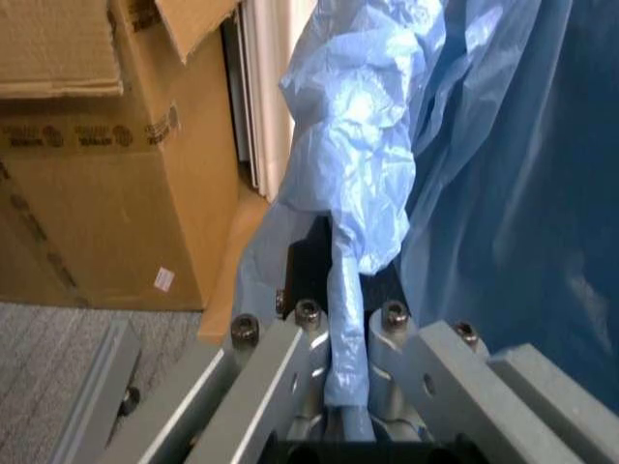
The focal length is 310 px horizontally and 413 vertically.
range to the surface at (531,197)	19.7 cm.
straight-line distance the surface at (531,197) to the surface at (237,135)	77.5 cm.
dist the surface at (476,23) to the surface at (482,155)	6.7 cm.
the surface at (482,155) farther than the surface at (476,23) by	4.6 cm.
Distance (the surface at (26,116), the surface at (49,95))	9.0 cm.
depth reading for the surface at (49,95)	40.4 cm.
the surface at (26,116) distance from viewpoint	45.4 cm.
